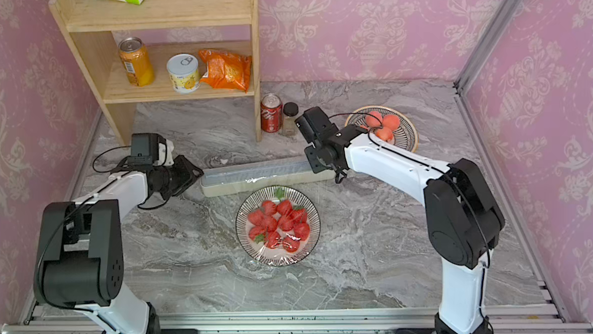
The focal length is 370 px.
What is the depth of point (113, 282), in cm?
48.3
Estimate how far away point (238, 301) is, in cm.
81.6
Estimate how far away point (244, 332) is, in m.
0.789
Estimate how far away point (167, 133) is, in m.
1.111
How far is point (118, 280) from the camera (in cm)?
49.8
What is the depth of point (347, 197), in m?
0.972
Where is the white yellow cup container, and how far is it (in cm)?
(184, 71), 88.0 cm
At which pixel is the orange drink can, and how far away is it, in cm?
(137, 59), 85.5 cm
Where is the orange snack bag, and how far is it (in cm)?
(224, 71), 89.8 cm
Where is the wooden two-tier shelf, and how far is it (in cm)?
(89, 23), 74.5 cm
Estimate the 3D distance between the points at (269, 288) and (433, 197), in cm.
47.9
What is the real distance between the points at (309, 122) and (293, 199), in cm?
26.5
